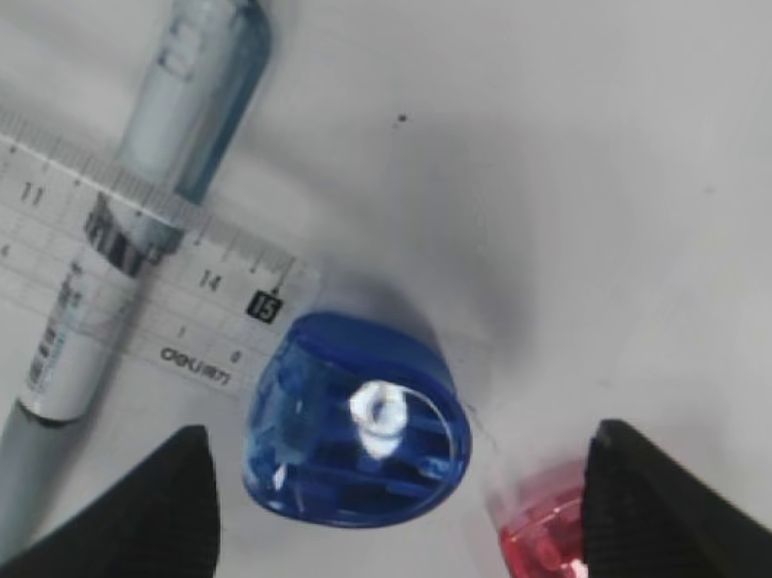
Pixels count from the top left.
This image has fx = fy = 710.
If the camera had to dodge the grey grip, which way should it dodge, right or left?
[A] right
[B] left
A
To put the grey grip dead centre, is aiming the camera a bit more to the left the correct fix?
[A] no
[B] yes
B
